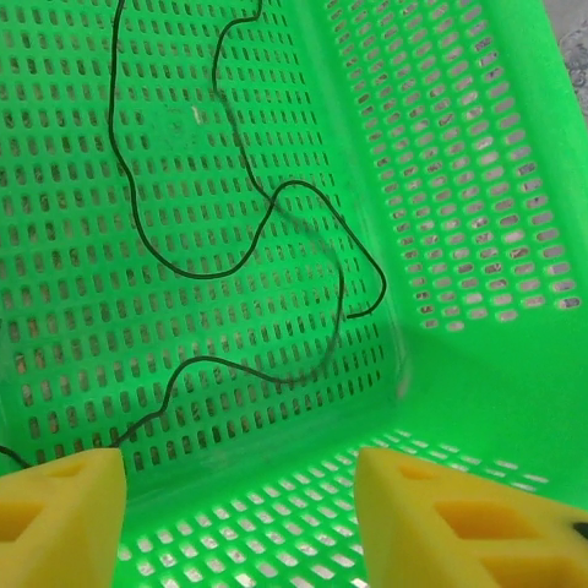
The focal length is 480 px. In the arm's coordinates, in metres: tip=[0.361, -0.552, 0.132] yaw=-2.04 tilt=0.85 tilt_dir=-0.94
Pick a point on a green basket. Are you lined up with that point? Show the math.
Green basket: pixel (429, 113)
Going straight down, the gripper lands at: (117, 457)
Error right in the image ~ 0.124 m
Error up in the image ~ 0.155 m
Image right, in the arm's axes = (cos(yaw), sin(yaw)) = (cos(-2.04), sin(-2.04)) = (-0.452, -0.892)
Image up, in the arm's axes = (-sin(yaw), cos(yaw)) = (0.892, -0.452)
Move = error right * image right + error up * image up = 0.124 * (-0.452, -0.892) + 0.155 * (0.892, -0.452) = (0.082, -0.181) m
Goal = tip + move = (0.361, -0.552) + (0.082, -0.181) = (0.443, -0.733) m
Length of the move = sqrt(0.082**2 + (-0.181)**2) = 0.199 m
Lined up (within 0.02 m)? 0.199 >= 0.02, so no
